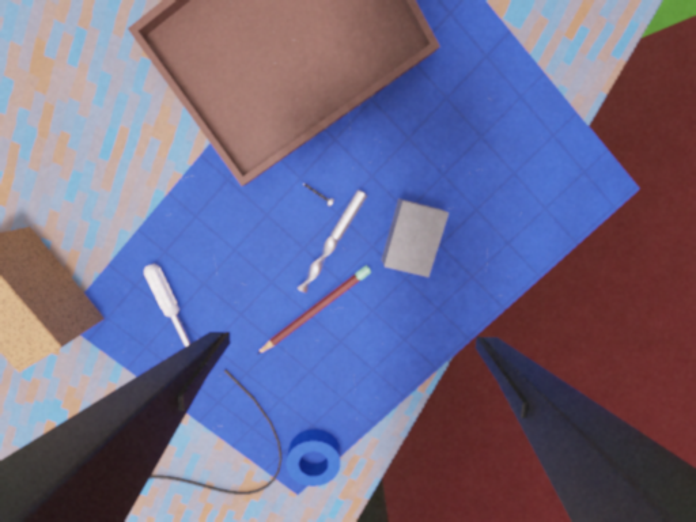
[request] What's the camera depth reading for the box located at column 37, row 301?
[reply] 31.7 cm
[request] Ranking point column 594, row 127 and the block located at column 413, row 237 by distance from the camera, which comes out farther?
[reply] point column 594, row 127
[request] Tell me the distance between the camera and the pencil located at column 317, row 307.
[reply] 36.9 cm
